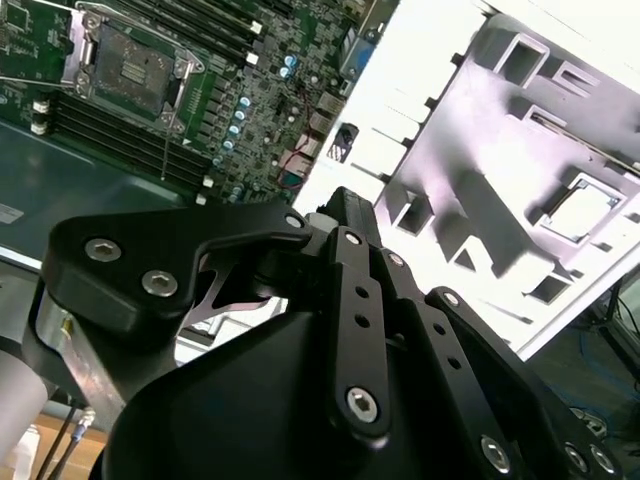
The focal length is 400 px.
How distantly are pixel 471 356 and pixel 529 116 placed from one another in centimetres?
28.0

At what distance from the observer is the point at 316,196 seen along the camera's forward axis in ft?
0.686

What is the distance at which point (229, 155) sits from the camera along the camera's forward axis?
35.6 centimetres

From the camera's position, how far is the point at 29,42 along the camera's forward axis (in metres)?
0.314

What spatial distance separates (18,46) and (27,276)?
0.201 metres

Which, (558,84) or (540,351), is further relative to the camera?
(540,351)

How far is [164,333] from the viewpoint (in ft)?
0.245

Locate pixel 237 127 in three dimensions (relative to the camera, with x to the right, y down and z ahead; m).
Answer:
(-0.069, -0.093, 0.335)

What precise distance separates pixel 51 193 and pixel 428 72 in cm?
32.0

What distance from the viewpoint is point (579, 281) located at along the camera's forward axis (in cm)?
44.1

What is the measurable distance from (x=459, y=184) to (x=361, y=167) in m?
0.095

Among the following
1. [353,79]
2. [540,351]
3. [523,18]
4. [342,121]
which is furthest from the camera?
[540,351]

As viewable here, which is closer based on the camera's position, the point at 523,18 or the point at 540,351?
the point at 523,18

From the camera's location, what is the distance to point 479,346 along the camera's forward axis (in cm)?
10.9

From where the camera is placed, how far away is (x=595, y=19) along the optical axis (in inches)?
11.97

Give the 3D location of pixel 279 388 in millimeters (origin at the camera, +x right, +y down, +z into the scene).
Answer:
(-7, 27, 70)

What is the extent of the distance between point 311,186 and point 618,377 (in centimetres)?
206.2

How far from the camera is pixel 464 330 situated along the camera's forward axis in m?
0.113

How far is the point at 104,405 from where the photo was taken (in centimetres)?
7.1

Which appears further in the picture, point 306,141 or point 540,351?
point 540,351

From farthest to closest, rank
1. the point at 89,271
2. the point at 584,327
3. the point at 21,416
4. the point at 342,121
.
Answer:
the point at 584,327 > the point at 21,416 > the point at 342,121 > the point at 89,271

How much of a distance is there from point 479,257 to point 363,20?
29.3 centimetres

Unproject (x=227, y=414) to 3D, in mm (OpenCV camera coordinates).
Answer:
(-14, 28, 61)
